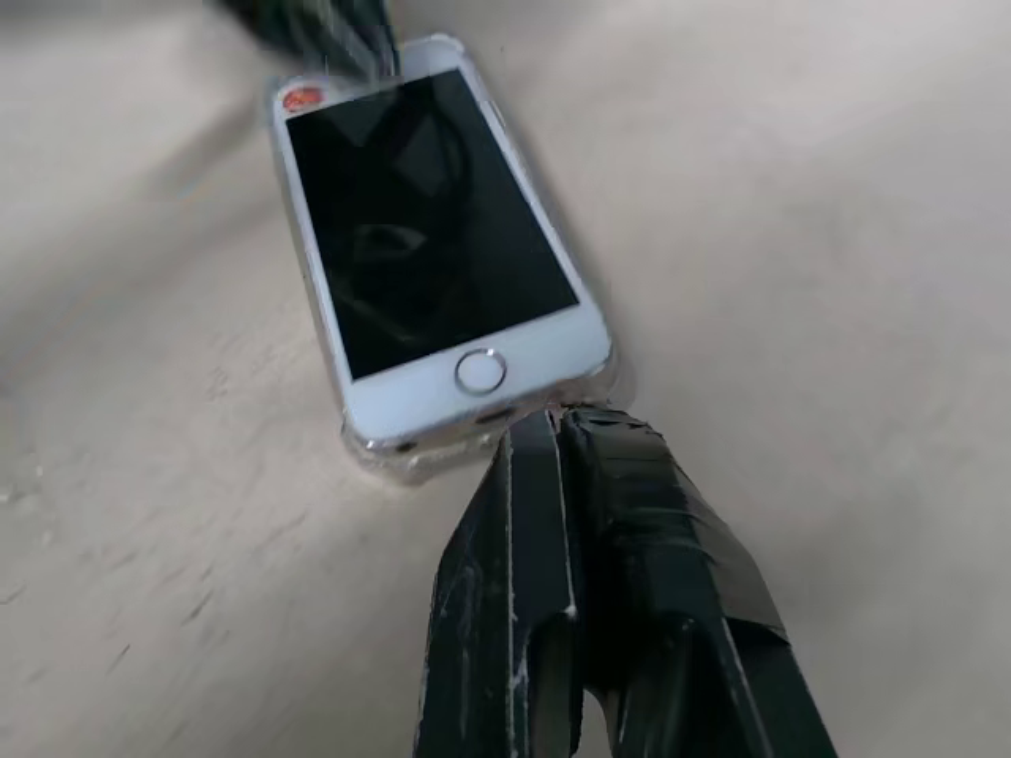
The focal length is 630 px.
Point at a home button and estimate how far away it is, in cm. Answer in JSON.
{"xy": [482, 367], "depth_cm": 12.7}
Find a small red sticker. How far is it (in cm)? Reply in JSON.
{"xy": [300, 98], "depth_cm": 16.4}
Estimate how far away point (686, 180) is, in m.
0.16
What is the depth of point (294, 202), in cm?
14.9
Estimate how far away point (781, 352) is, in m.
0.14
